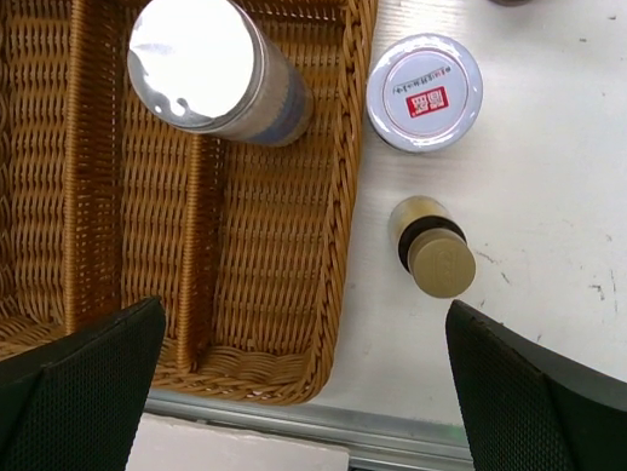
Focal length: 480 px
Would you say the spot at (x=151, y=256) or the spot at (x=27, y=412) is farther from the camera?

The spot at (x=151, y=256)

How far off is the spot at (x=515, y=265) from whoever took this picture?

35.0 cm

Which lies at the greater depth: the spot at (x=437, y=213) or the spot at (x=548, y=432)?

The spot at (x=437, y=213)

